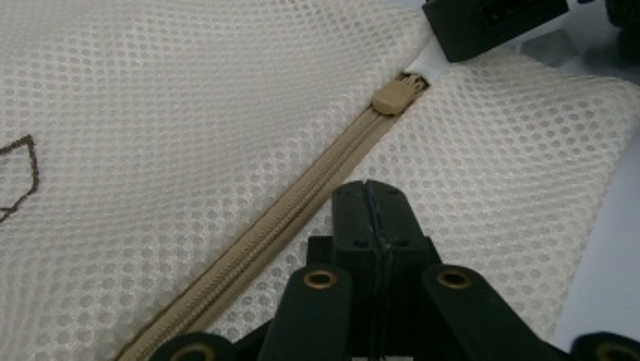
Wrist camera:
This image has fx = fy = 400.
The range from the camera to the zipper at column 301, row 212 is 4 in.
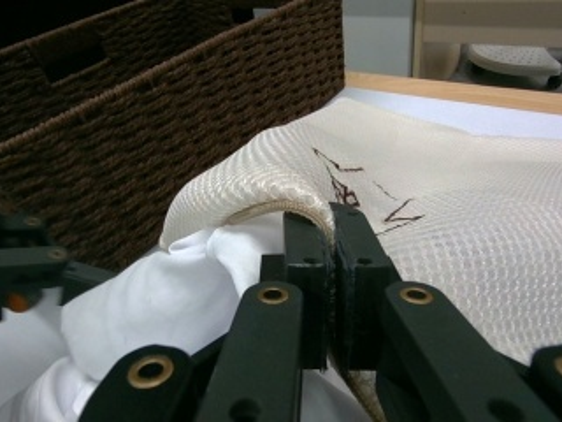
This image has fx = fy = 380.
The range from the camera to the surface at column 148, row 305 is 5 in.
